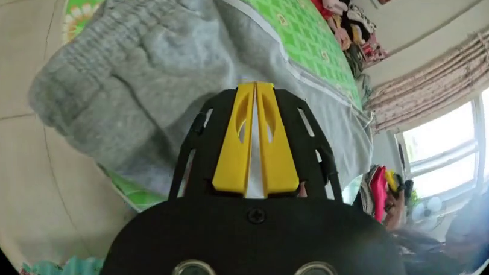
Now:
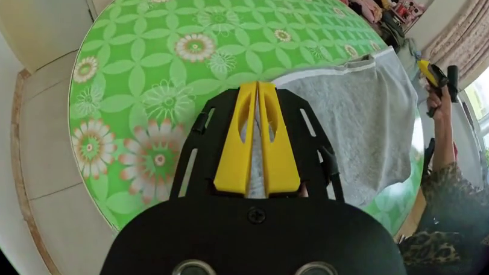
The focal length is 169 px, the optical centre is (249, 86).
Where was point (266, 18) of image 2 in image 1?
[273, 2]
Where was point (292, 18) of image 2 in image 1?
[290, 12]
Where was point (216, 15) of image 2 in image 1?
out of view
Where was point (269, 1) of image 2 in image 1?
out of view
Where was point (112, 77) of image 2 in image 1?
out of view
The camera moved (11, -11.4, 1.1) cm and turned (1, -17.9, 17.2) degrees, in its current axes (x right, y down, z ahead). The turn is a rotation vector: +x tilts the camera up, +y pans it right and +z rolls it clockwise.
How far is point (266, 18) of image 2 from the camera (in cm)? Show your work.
Match in image 1: (273, 2)
Lens distortion: too large to triangulate
Depth ≈ 52.1 cm
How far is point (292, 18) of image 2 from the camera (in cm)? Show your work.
Match in image 1: (290, 12)
Lens distortion: small
Without the rotation = (290, 12) rotated by (-1, 17.9, -17.2) degrees = (323, -11)
Disparity in x = 323 - 292 = 31 px
Pixels from centre = 323 - 249 = 74 px
Depth = (focal length * move right - pixels from centre * move ahead) / disparity = (169 * 11 - 74 * 1.1) / 31 = (1859 - 81.4) / 31 = 1777.6 / 31 = 57.3 cm
